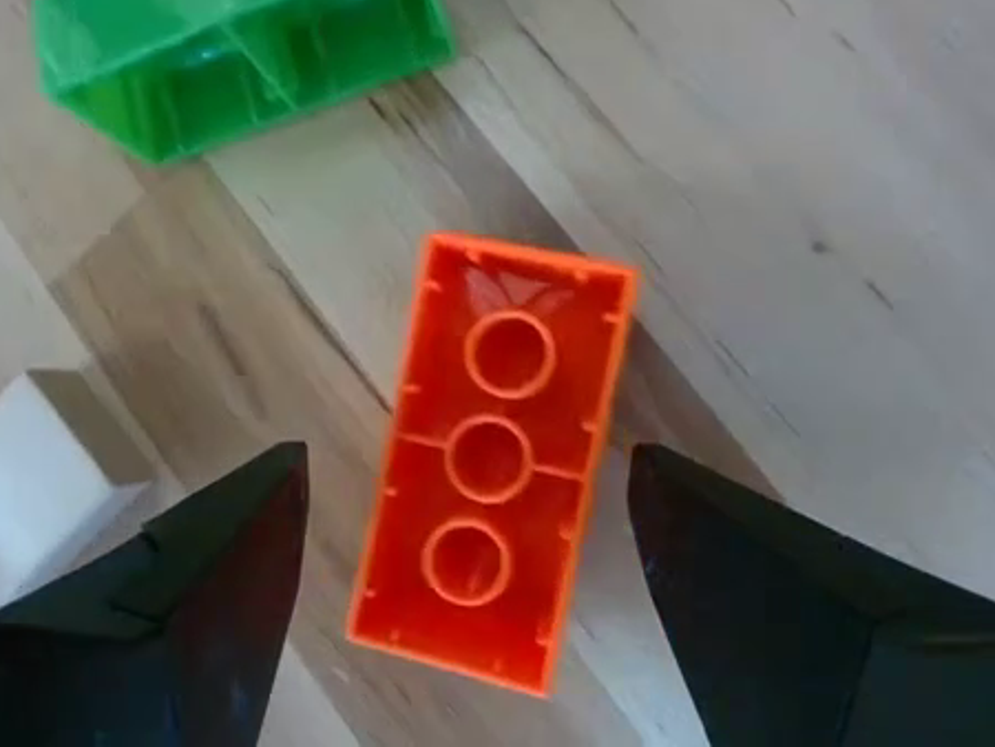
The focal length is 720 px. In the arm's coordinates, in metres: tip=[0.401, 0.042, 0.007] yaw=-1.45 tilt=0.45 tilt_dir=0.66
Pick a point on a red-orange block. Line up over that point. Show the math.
Red-orange block: pixel (522, 319)
Where the gripper would land: (482, 480)
Error right in the image: about 0.006 m
Error up in the image: about 0.024 m
Image right, in the arm's axes = (cos(yaw), sin(yaw)) = (cos(-1.45), sin(-1.45)) = (0.121, -0.993)
Image up, in the arm's axes = (-sin(yaw), cos(yaw)) = (0.993, 0.121)
Move = error right * image right + error up * image up = 0.006 * (0.121, -0.993) + 0.024 * (0.993, 0.121) = (0.025, -0.003) m
New position = tip + move = (0.401, 0.042) + (0.025, -0.003) = (0.426, 0.039) m
Length of the move = sqrt(0.025^2 + (-0.003)^2) = 0.025 m
Lined up already (within 0.02 m)? 0.025 >= 0.02, so no
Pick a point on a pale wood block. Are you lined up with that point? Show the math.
Pale wood block: pixel (45, 469)
Where the gripper would land: (482, 480)
Error right in the image: about -0.082 m
Error up in the image: about -0.001 m
Image right, in the arm's axes = (cos(yaw), sin(yaw)) = (cos(-1.45), sin(-1.45)) = (0.121, -0.993)
Image up, in the arm's axes = (-sin(yaw), cos(yaw)) = (0.993, 0.121)
Move = error right * image right + error up * image up = -0.082 * (0.121, -0.993) + (-0.001) * (0.993, 0.121) = (-0.011, 0.081) m
New position = tip + move = (0.401, 0.042) + (-0.011, 0.081) = (0.390, 0.123) m
Length of the move = sqrt((-0.011)^2 + 0.081^2) = 0.082 m
Lined up (within 0.02 m)? 0.082 >= 0.02, so no
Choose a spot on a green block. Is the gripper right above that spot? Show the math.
Green block: pixel (202, 43)
Where the gripper would land: (482, 480)
Error right in the image: about -0.043 m
Error up in the image: about 0.069 m
Image right, in the arm's axes = (cos(yaw), sin(yaw)) = (cos(-1.45), sin(-1.45)) = (0.121, -0.993)
Image up, in the arm's axes = (-sin(yaw), cos(yaw)) = (0.993, 0.121)
Move = error right * image right + error up * image up = -0.043 * (0.121, -0.993) + 0.069 * (0.993, 0.121) = (0.063, 0.051) m
New position = tip + move = (0.401, 0.042) + (0.063, 0.051) = (0.464, 0.093) m
Length of the move = sqrt(0.063^2 + 0.051^2) = 0.081 m
Lined up (within 0.02 m)? 0.081 >= 0.02, so no
